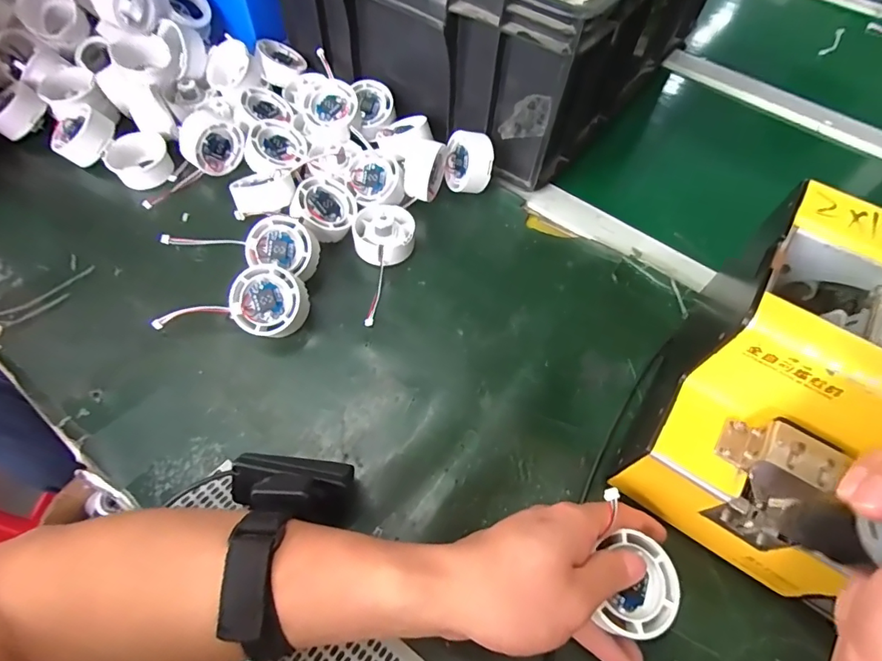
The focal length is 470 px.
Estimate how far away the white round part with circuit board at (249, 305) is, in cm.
37.0
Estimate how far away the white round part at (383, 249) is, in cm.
40.7
